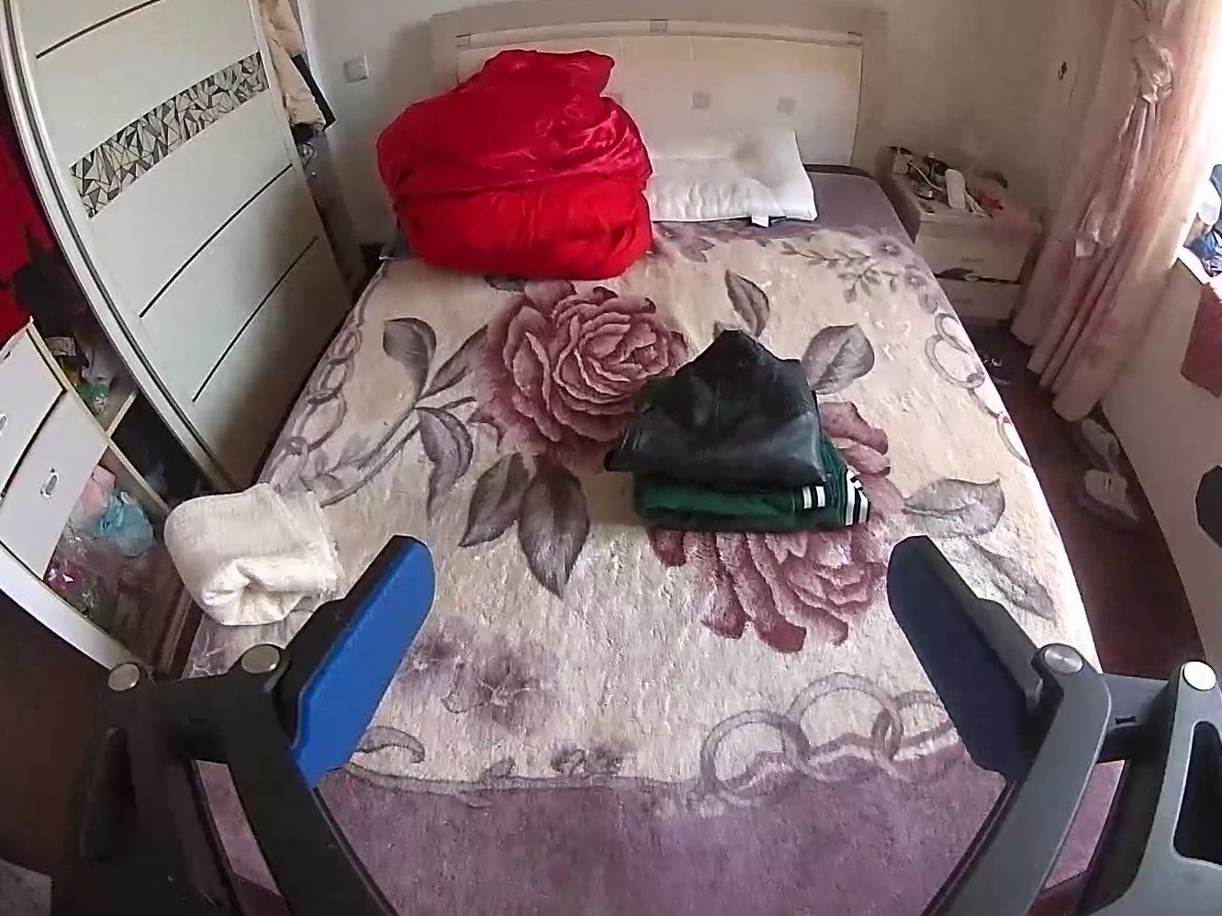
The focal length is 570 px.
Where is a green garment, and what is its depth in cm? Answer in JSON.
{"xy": [665, 500], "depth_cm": 73.4}
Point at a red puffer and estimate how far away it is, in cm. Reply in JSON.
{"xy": [512, 173], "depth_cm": 106.0}
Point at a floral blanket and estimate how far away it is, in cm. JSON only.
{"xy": [614, 703], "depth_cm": 56.3}
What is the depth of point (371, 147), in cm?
165.7
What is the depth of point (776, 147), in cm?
148.2
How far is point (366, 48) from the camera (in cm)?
142.9
